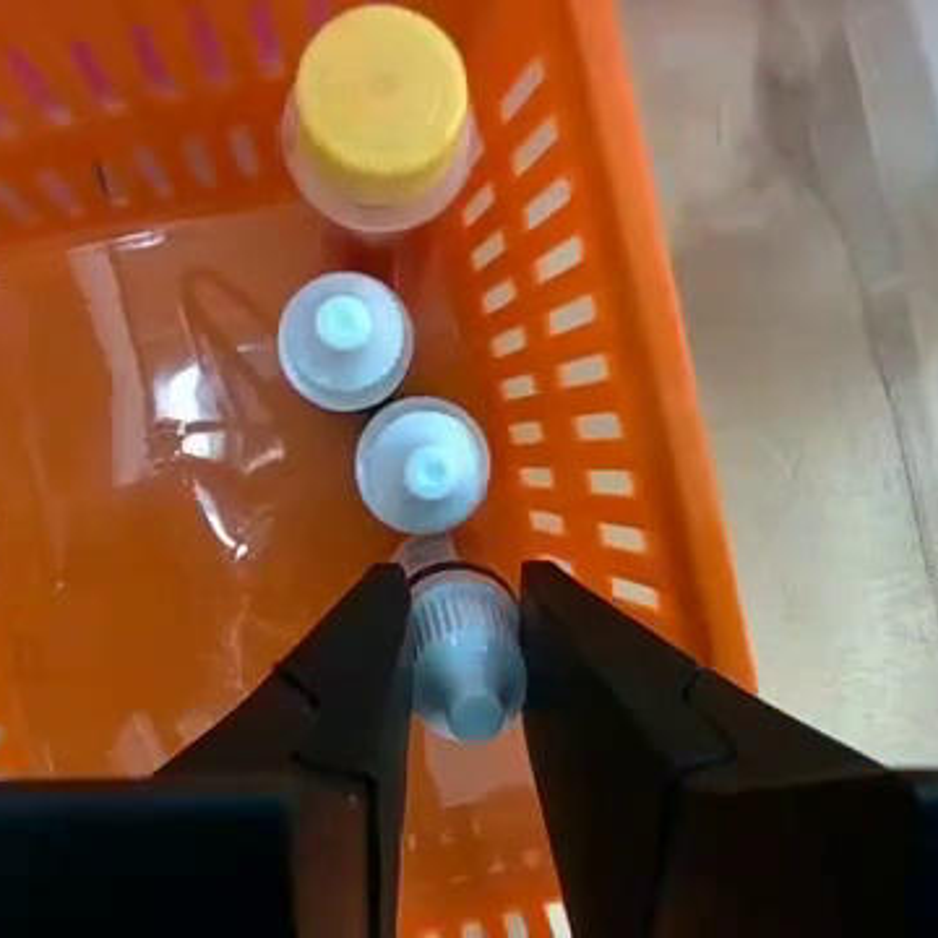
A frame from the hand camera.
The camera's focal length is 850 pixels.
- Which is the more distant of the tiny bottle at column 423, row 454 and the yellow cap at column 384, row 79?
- The tiny bottle.
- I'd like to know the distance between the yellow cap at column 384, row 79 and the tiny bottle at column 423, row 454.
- 4.1 cm.
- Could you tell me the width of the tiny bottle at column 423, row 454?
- 1.6 cm.
